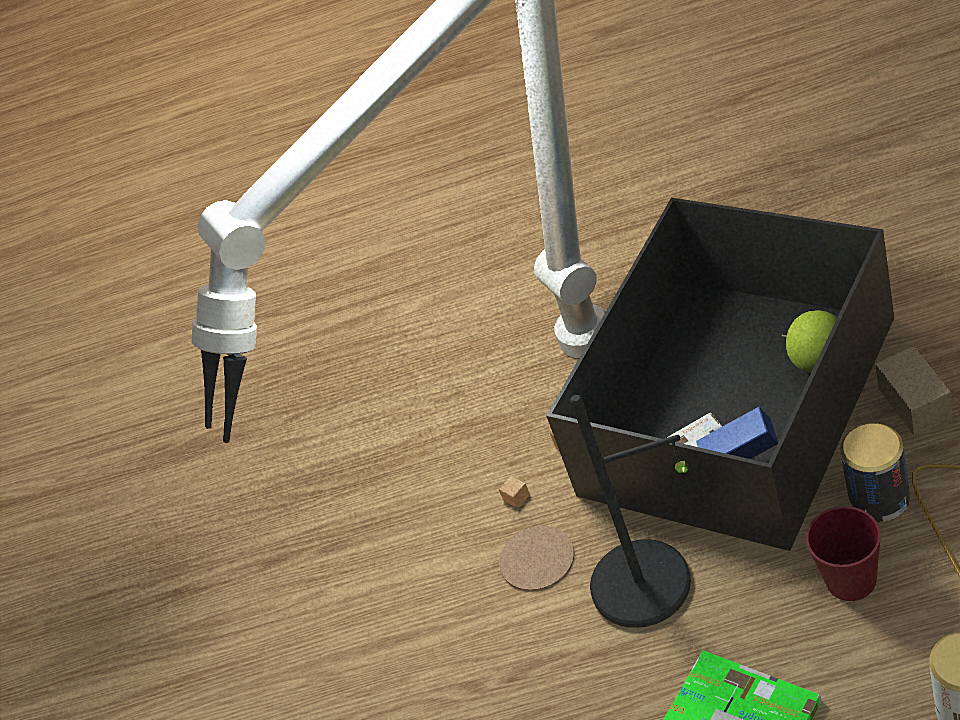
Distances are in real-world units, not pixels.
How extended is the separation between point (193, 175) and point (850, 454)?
1.383m

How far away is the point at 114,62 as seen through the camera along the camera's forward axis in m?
3.192

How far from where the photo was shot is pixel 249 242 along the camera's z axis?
1.993m

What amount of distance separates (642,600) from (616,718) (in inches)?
6.18

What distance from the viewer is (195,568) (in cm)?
227.5

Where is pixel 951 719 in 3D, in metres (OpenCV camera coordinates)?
(0.513, 0.391, 1.788)

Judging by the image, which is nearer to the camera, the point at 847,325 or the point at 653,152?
the point at 847,325

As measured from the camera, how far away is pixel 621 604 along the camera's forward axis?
6.664 ft

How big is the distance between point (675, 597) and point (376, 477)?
49.2cm

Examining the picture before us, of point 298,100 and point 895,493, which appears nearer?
point 895,493

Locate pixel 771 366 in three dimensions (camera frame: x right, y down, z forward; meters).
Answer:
(0.396, 0.009, 2.235)

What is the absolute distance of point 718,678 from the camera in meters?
1.926

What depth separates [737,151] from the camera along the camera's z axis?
8.346 ft

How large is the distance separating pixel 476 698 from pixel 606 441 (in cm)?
35.3

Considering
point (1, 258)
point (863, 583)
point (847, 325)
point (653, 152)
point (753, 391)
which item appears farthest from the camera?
point (1, 258)

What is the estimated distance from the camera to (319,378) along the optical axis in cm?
245.9

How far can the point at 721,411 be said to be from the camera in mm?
2206
